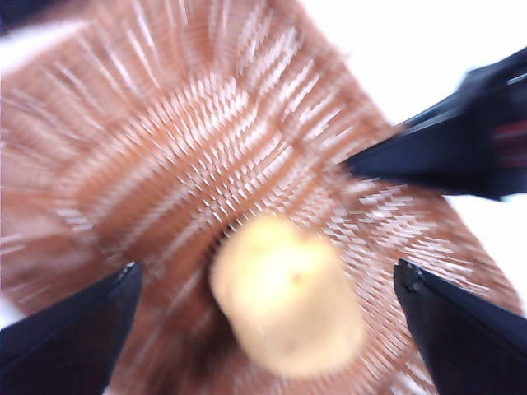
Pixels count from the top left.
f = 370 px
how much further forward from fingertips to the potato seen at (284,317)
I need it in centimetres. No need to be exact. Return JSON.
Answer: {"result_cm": 3}
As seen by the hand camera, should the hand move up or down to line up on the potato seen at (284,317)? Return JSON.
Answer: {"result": "down"}
